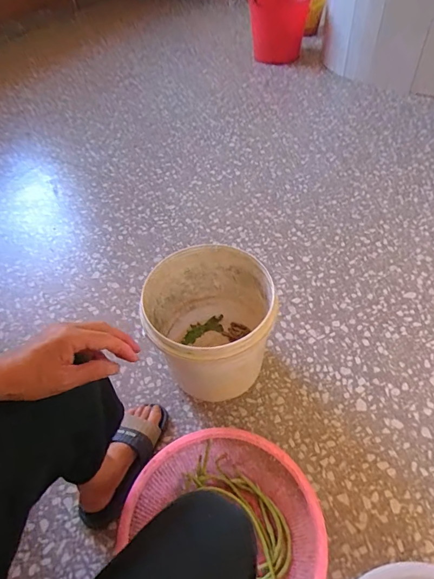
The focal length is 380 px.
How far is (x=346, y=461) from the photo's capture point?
796 millimetres

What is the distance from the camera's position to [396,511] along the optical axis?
738mm

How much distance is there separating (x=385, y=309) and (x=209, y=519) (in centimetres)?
80.2

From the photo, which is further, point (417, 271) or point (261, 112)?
point (261, 112)

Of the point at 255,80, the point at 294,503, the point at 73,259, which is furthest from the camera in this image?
the point at 255,80

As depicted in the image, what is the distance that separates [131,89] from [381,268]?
1.483 metres

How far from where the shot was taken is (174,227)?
4.182ft

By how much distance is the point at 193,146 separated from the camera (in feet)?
5.109

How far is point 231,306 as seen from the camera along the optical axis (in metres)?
0.983

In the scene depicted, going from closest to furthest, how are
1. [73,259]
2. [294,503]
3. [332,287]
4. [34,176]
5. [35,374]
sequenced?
[35,374] < [294,503] < [332,287] < [73,259] < [34,176]

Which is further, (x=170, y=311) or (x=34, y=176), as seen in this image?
(x=34, y=176)

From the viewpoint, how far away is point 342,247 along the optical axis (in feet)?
3.886

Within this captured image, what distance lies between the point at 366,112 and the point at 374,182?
1.673ft

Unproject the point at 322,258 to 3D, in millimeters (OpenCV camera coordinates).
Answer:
(320, -94, 1162)

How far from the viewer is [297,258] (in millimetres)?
1168

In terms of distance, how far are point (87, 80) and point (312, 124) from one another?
1.167m

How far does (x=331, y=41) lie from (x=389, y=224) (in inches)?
49.58

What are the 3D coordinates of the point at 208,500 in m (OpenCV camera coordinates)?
(-0.010, 0.230, 0.418)

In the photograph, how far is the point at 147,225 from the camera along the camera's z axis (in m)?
1.279

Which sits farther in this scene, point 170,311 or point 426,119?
point 426,119

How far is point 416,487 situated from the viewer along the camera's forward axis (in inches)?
29.94

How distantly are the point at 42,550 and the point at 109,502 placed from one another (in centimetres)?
14.3

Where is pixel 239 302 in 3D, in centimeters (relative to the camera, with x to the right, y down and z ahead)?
(5.7, 3.3, 96.7)
